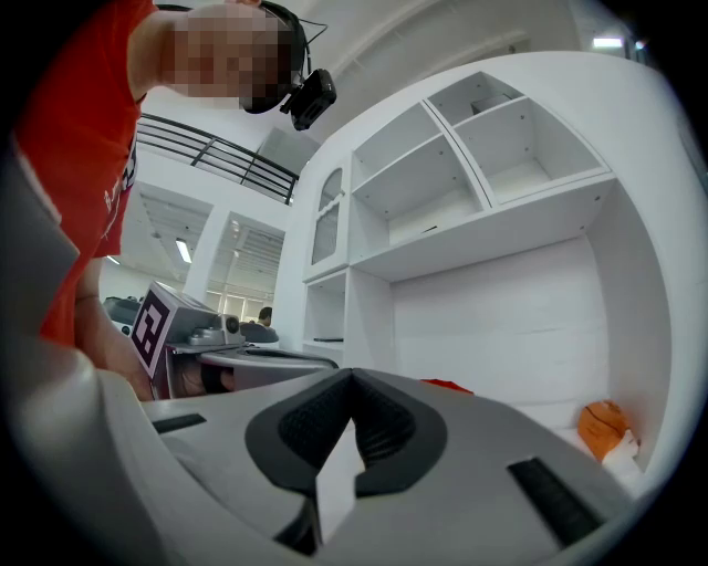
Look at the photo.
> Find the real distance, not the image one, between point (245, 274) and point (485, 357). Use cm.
365.0 cm
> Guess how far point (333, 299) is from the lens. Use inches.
29.2 in
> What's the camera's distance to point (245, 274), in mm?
2973 mm
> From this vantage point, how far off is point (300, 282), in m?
1.329 m
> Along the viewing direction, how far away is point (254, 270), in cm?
301.5 cm
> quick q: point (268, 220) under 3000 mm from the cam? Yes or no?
yes
